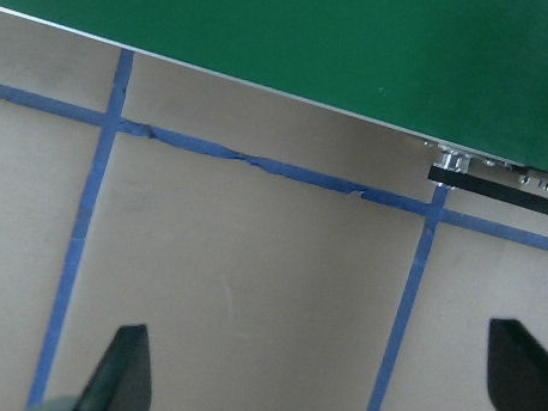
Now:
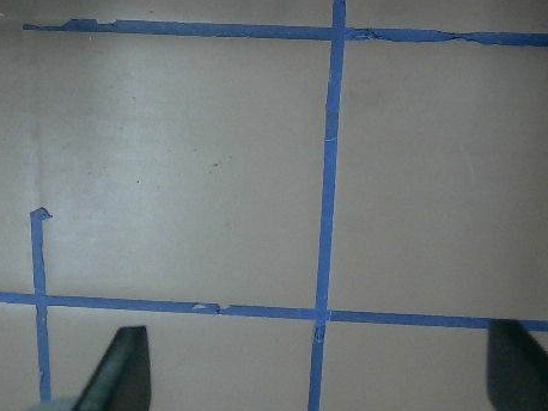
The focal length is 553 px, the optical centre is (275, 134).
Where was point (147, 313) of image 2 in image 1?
out of view
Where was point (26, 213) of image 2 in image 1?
out of view
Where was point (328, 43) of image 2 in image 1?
[97, 130]
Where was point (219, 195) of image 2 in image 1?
out of view
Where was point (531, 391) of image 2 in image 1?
on the gripper
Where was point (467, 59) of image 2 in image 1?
[247, 183]
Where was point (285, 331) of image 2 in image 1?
out of view
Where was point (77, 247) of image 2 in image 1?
out of view
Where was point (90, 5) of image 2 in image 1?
out of view
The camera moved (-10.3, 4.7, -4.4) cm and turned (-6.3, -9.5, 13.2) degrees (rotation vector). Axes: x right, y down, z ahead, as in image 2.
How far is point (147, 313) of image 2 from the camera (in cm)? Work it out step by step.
Match in image 1: out of view, so can't triangulate
Depth by eye: about 48.9 cm
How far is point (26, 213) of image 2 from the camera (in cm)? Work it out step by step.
Match in image 1: out of view, so can't triangulate
Depth by eye: about 47.6 cm
